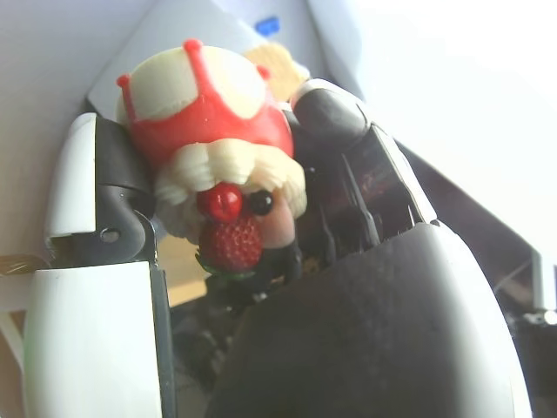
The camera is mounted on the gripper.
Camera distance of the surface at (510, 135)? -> Roughly 352 mm.
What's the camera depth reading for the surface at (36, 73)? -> Estimated at 227 mm.
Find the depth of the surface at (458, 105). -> I'd estimate 364 mm.
